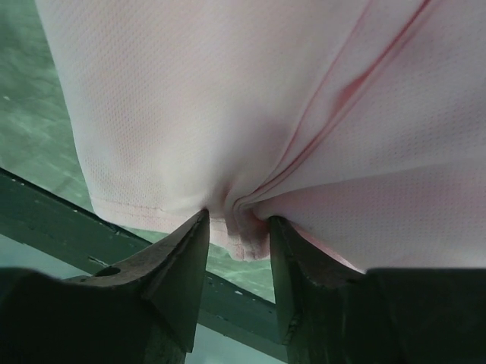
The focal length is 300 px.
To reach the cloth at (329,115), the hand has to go right.
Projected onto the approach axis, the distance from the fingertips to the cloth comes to 0.007 metres.
